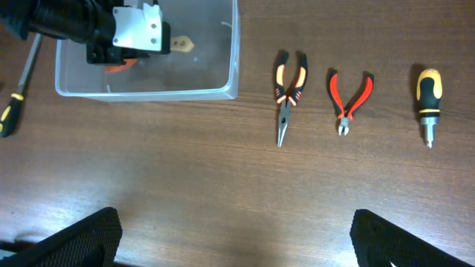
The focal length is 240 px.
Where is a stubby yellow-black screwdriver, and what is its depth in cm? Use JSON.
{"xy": [429, 84], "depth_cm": 36.3}
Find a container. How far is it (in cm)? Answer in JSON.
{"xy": [195, 75], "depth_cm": 47.1}
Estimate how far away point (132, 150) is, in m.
0.48
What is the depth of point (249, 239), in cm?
42.0
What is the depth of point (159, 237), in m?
0.45
